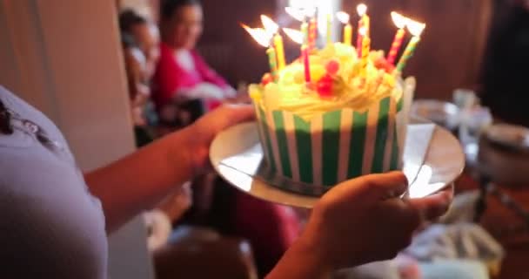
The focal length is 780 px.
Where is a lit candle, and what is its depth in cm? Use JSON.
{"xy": [265, 43], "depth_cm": 87.7}
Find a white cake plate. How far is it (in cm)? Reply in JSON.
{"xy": [418, 163], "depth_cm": 94.1}
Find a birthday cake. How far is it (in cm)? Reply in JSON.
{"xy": [331, 115], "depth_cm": 87.6}
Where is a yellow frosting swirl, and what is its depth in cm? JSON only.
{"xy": [342, 85], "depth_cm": 88.4}
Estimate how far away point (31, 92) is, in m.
1.020
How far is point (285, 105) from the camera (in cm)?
89.2
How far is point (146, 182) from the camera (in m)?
0.955
